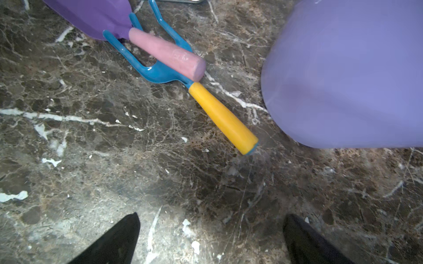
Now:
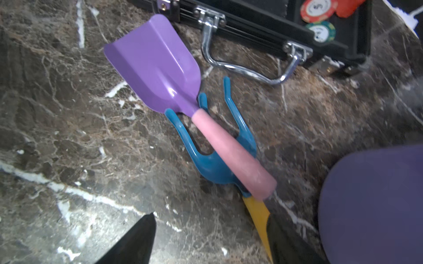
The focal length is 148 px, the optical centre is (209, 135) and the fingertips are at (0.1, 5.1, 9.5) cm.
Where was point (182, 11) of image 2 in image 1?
out of view
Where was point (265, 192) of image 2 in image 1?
[193, 64]
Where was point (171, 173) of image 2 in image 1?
[124, 88]
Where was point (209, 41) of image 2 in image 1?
out of view
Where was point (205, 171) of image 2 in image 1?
[152, 79]
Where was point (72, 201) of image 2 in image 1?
[46, 124]
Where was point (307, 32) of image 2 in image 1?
out of view
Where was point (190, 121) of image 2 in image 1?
[132, 45]
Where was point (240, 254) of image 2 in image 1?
[200, 139]
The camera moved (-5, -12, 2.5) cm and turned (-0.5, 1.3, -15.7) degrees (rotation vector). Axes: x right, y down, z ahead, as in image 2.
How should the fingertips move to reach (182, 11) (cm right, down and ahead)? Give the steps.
In image 1: out of view, so can't triangulate
Estimated depth ≈ 15.4 cm
Right of the camera ≈ -2.8 cm
Down from the camera ≈ -12.0 cm
Offset = (right, down, depth) - fingertips = (-2.8, -12.0, 15.4) - (0.1, 5.1, 9.5) = (-2.9, -17.1, 5.9) cm
Would closing now pinch that exact spot? no
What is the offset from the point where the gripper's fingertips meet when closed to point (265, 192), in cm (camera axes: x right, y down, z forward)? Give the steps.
In image 1: (193, 64)
Lens distortion: small
Without the rotation = (193, 64) rotated by (0.5, -1.3, 15.7) degrees = (210, 60)
Parallax in y = 60 - 192 = -132 px
Pixels from centre = 60 - 135 = -75 px
Depth = (focal length · move down - pixels from centre · move ahead) / parallax = (148 · (-12) - (-75) · 2.5) / (-132) = (-1776 - (-187.5)) / (-132) = -1588.5 / (-132) = 12.0 cm
Right of the camera ≈ 4.5 cm
Down from the camera ≈ 4.3 cm
Offset = (right, down, depth) - fingertips = (4.5, 4.3, 12.0) - (0.1, 5.1, 9.5) = (4.4, -0.8, 2.5) cm
Would closing now pinch that exact spot? no
